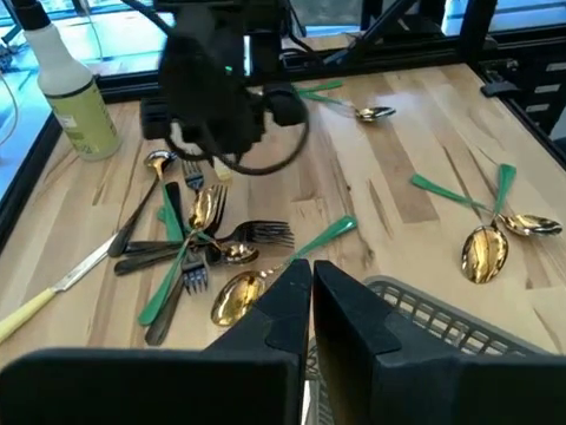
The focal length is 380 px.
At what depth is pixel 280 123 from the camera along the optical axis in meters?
0.450

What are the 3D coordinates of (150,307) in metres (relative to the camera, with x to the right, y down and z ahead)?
(-0.147, 0.105, 0.416)

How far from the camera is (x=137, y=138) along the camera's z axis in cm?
65.2

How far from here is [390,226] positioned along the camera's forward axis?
19.13 inches

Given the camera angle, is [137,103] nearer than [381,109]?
No

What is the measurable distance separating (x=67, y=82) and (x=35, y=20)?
0.260ft

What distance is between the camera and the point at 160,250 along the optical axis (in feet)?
1.528

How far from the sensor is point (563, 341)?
14.64 inches

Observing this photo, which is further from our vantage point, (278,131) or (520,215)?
(278,131)

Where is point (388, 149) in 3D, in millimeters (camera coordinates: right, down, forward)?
(163, -98, 594)

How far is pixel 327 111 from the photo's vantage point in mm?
678

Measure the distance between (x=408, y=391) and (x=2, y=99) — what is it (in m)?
3.331

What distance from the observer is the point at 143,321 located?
0.405 m

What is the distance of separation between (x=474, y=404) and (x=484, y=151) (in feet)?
2.030

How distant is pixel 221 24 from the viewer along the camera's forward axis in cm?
33.2

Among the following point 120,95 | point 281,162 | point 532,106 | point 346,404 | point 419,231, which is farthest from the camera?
point 532,106

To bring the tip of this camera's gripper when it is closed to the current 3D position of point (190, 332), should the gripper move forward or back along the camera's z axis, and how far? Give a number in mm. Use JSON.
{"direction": "forward", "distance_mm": 289}

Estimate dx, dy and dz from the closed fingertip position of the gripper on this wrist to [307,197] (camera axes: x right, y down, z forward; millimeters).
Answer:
(25, -41, 420)

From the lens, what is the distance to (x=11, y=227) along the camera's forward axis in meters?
0.510

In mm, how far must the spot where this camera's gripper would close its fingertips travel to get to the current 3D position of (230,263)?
352

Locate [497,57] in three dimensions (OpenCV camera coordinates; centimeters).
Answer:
(43.1, -31.3, 77.6)

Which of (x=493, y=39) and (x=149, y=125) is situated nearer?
(x=149, y=125)

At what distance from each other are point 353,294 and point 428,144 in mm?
568

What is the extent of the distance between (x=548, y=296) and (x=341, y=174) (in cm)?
29.0

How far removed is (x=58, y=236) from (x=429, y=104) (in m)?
0.626

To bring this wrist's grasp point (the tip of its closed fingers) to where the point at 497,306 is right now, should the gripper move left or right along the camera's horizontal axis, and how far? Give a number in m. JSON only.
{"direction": "right", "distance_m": 0.217}

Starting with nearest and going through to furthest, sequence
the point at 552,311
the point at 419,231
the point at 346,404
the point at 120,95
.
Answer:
the point at 346,404 → the point at 552,311 → the point at 419,231 → the point at 120,95
